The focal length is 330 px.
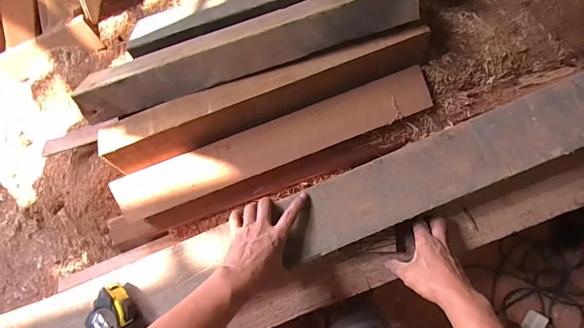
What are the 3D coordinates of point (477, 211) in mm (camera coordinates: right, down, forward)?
(340, 86, 613)

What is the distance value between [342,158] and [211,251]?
41.1cm

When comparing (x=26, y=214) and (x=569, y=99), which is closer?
(x=569, y=99)

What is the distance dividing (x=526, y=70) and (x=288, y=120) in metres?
0.606

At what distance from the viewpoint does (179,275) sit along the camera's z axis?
557 millimetres

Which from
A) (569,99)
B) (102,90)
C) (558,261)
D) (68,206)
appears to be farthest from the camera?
(558,261)

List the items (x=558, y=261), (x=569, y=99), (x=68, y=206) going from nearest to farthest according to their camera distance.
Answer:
1. (x=569, y=99)
2. (x=68, y=206)
3. (x=558, y=261)

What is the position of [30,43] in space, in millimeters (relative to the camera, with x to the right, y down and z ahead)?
(-883, -406, 1129)

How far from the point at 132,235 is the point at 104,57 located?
589 mm

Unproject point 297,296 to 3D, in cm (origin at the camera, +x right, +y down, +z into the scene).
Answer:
(1.0, 24.3, 61.0)

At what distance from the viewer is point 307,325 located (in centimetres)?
118.7

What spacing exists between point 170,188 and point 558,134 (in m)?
0.767

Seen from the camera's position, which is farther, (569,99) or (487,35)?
(487,35)

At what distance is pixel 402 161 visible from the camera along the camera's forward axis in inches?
21.96

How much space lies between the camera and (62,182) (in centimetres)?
104.1

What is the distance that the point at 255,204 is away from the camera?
55.5cm

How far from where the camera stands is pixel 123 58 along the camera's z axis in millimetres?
1044

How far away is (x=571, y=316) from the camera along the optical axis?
46.94 inches

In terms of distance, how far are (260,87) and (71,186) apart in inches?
28.26

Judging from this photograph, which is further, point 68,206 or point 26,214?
point 26,214

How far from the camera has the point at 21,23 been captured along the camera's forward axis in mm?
1086

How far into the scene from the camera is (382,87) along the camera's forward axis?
0.777 metres

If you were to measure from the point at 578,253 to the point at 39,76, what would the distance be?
1992 mm
